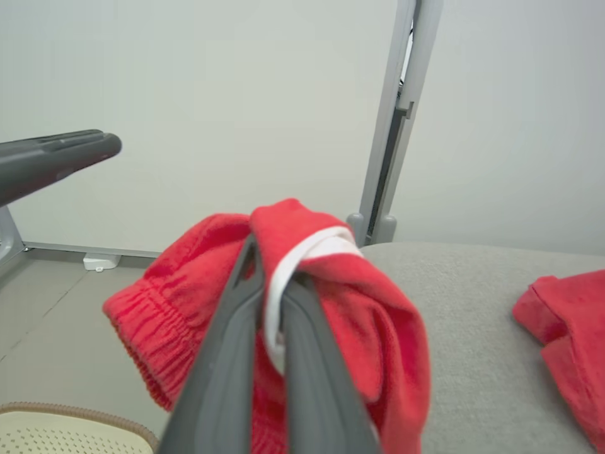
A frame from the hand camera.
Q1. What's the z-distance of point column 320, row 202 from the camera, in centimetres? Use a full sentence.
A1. From the viewpoint of this photo, point column 320, row 202 is 74.1 centimetres away.

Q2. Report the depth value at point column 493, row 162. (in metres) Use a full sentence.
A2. From where the picture was taken, point column 493, row 162 is about 0.687 metres away.

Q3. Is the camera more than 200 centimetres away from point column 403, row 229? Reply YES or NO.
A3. NO

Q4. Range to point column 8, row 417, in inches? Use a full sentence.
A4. The camera is separated from point column 8, row 417 by 14.3 inches.

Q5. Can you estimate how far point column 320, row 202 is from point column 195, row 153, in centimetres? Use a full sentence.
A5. In the real scene, point column 195, row 153 and point column 320, row 202 are separated by 31.2 centimetres, point to point.

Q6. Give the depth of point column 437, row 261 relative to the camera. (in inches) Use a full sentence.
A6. Point column 437, row 261 appears at a camera distance of 16.2 inches.

